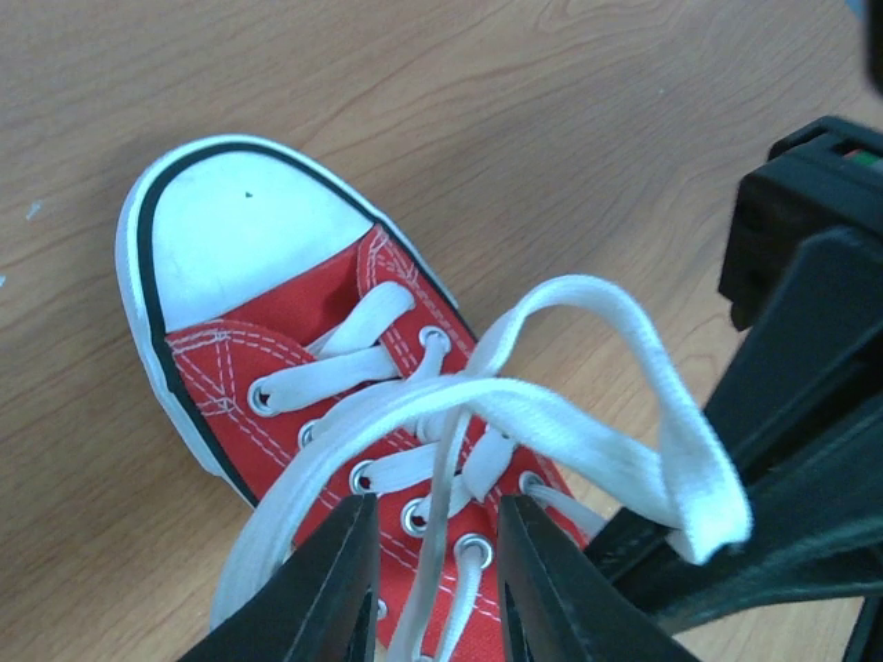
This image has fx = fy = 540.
The shoe lies to the gripper's left.
